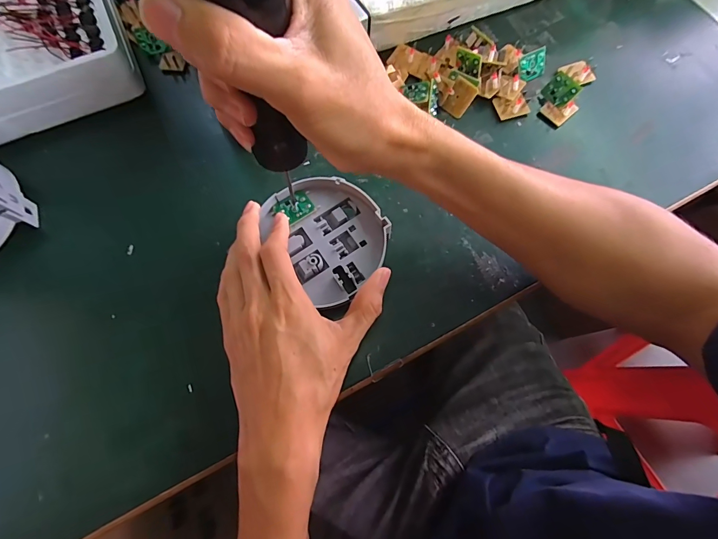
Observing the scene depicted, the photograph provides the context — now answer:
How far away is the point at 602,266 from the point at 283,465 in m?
0.228

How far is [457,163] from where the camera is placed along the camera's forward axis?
19.5 cm

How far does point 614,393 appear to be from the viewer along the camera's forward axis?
0.810 m

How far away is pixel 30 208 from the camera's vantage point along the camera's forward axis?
0.305 metres

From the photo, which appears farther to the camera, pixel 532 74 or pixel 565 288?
pixel 532 74

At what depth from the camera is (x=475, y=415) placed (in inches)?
17.65

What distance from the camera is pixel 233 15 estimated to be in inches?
5.06

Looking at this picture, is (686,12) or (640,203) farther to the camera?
(686,12)

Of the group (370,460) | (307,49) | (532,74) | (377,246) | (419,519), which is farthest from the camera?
(370,460)

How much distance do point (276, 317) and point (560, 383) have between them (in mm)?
414

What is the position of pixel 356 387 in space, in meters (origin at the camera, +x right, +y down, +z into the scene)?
(-0.002, 0.088, 0.270)

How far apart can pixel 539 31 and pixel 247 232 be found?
363mm

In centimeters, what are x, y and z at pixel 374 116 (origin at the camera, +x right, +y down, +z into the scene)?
(0.7, -7.0, 16.7)

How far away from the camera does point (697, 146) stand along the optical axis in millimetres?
365

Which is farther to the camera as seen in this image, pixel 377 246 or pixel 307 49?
pixel 377 246

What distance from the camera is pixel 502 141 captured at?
1.109 ft

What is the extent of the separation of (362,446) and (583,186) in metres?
0.395

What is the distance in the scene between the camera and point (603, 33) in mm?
376

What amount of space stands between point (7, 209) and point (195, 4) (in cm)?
26.9

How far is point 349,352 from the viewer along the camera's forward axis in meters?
0.254

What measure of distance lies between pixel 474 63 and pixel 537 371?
1.214ft

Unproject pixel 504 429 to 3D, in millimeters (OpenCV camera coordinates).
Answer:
(176, 194, 440)

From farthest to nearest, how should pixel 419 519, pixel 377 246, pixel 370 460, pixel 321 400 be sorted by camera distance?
pixel 370 460, pixel 419 519, pixel 377 246, pixel 321 400
